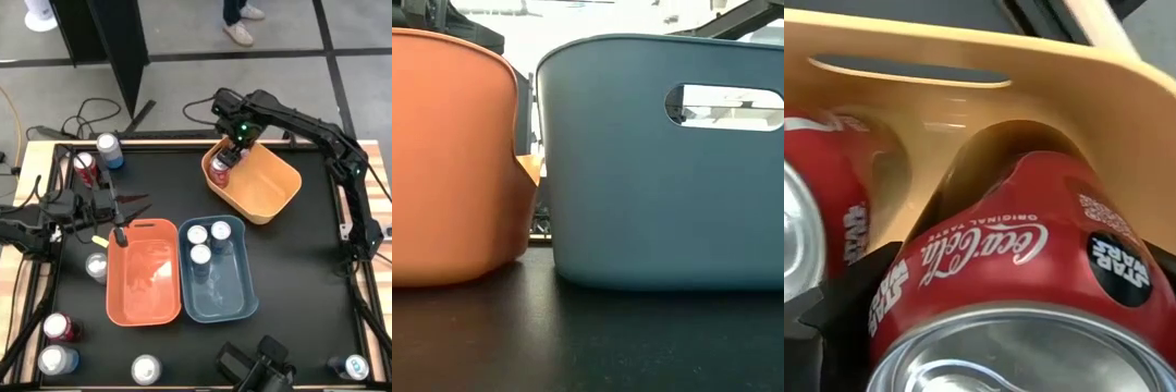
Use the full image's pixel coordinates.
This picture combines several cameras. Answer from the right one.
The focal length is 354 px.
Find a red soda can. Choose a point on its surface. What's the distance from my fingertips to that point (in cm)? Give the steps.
Where the fingertips would meet: at (1004, 256), depth ~ 10.9 cm
Red soda can: at (1026, 277), depth ~ 5.7 cm
Ahead = object depth - fingertip depth = 5.7 - 10.9 = -5.2 cm
Right of the fingertips ~ -0.2 cm
Down from the fingertips ~ -0.6 cm
Distance = sqrt(ahead**2 + right**2 + down**2) = sqrt((-5.2)**2 + (-0.2)**2 + (-0.6)**2) = 5.2 cm
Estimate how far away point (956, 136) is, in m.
0.177
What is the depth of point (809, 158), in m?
0.084
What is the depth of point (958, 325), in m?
0.056
